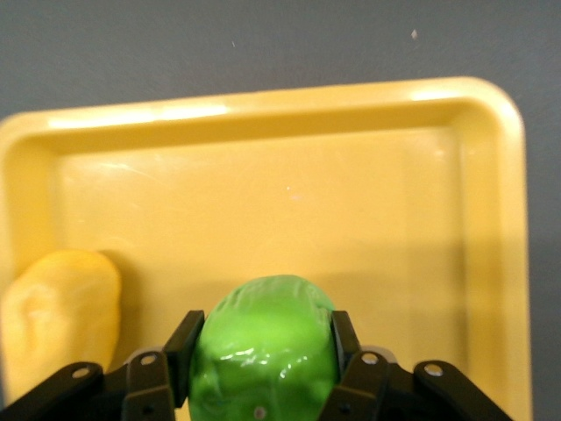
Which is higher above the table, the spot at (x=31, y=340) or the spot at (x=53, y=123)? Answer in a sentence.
The one that's higher is the spot at (x=31, y=340).
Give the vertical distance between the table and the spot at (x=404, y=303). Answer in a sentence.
The spot at (x=404, y=303) is 0.0 centimeters above the table.
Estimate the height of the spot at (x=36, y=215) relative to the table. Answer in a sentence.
Relative to the table, the height of the spot at (x=36, y=215) is 1.6 centimeters.
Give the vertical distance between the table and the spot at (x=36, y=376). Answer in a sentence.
Relative to the table, the height of the spot at (x=36, y=376) is 6.6 centimeters.
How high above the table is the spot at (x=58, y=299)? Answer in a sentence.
Measured up from the table, the spot at (x=58, y=299) is at 5.6 centimeters.
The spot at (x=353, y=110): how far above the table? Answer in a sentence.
Relative to the table, the height of the spot at (x=353, y=110) is 2.3 centimeters.
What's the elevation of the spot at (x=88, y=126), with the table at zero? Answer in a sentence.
The spot at (x=88, y=126) is 3.0 centimeters above the table.
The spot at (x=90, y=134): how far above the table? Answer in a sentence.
Measured up from the table, the spot at (x=90, y=134) is at 2.4 centimeters.
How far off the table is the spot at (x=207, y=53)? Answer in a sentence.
Measured up from the table, the spot at (x=207, y=53) is at 0.0 centimeters.
